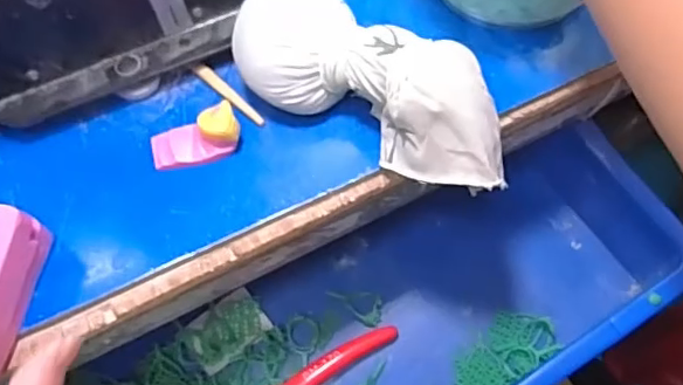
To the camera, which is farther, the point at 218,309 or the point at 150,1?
the point at 218,309

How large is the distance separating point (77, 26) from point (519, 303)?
0.30 m

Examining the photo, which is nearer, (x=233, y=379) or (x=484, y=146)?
(x=484, y=146)

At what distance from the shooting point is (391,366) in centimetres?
42.1

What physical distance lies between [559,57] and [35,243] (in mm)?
272

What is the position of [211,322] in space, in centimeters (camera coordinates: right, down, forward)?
(-8.5, 8.5, 43.0)

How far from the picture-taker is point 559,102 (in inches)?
13.46

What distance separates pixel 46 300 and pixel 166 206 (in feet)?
0.22

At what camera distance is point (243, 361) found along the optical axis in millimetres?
426

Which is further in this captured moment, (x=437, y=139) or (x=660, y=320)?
(x=660, y=320)

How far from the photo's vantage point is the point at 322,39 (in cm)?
30.7

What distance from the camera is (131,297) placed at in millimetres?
307

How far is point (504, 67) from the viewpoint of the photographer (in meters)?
0.34

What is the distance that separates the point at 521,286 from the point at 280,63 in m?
0.23

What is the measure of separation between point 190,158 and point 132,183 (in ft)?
0.10

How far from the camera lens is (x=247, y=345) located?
428 millimetres

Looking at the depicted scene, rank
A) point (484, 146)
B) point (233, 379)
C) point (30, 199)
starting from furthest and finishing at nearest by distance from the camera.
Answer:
point (233, 379) → point (30, 199) → point (484, 146)

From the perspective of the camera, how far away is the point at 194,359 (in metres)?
0.42

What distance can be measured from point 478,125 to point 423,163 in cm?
3.1

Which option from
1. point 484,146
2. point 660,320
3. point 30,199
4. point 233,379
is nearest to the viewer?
point 484,146

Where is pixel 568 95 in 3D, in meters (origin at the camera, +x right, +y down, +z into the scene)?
(0.122, -0.052, 0.343)

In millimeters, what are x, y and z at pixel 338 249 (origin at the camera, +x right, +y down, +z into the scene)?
(-2, 40, 448)

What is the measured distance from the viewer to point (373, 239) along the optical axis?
44.6 centimetres
